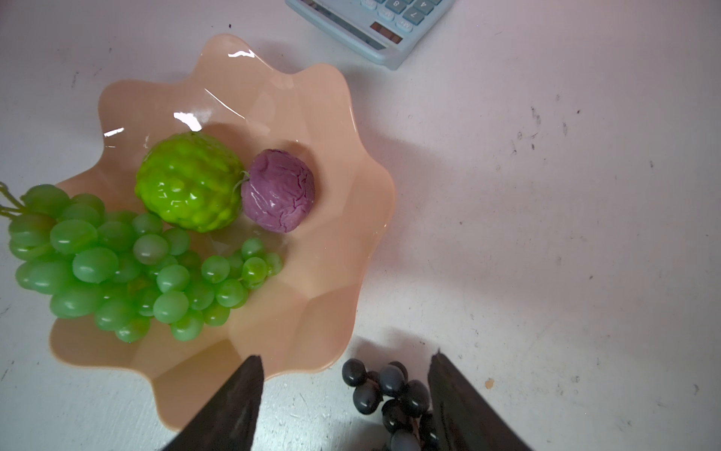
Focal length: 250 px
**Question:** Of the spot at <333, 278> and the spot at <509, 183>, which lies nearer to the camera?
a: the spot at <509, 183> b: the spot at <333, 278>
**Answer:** b

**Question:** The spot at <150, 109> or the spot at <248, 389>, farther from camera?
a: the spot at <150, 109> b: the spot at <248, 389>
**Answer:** a

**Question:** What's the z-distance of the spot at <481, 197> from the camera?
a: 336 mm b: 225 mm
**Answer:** b

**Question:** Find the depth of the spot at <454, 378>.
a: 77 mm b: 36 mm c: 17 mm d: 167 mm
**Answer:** a

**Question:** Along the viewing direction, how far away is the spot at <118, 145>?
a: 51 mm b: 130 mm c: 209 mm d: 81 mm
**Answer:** c

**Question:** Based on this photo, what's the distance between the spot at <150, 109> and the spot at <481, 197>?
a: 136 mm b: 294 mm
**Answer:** b

